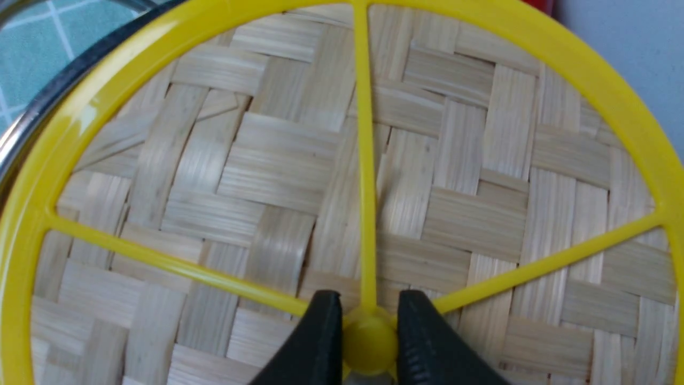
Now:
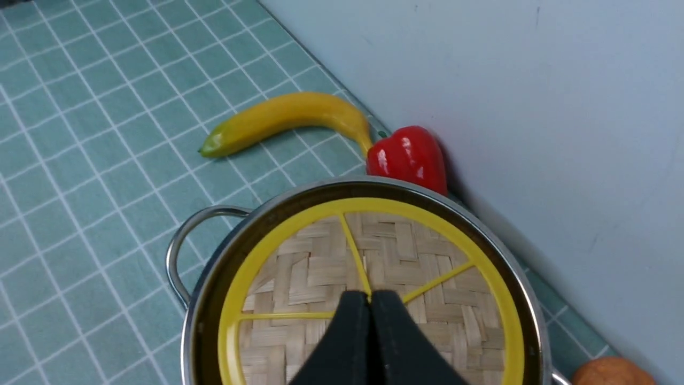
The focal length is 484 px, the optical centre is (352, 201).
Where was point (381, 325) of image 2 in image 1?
on the gripper
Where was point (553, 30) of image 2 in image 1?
out of view
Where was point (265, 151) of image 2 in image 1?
out of view
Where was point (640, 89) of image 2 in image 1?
out of view
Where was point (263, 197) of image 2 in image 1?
out of view
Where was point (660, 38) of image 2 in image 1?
out of view
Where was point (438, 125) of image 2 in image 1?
out of view
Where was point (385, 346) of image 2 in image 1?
on the gripper
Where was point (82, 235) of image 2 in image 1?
out of view
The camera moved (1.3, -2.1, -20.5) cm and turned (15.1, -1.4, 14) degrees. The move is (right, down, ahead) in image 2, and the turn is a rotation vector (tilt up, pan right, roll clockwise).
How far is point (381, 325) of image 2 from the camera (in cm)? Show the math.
Same point in image 1: it moves with the camera, so can't triangulate
Depth ~ 9.6 cm
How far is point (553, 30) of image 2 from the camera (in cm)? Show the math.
Same point in image 1: out of view, so can't triangulate
Depth ~ 30.3 cm
